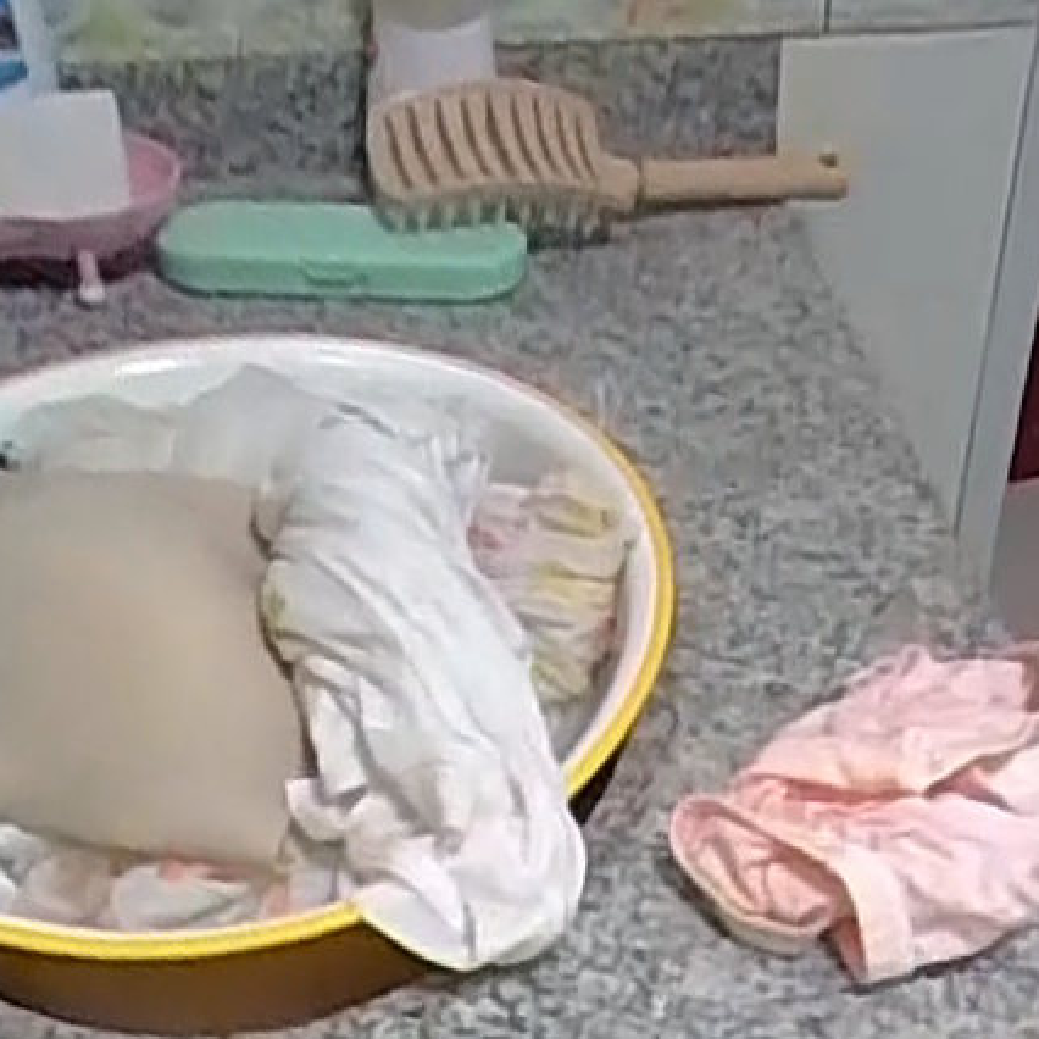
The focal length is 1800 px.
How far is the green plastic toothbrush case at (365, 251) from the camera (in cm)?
83.5
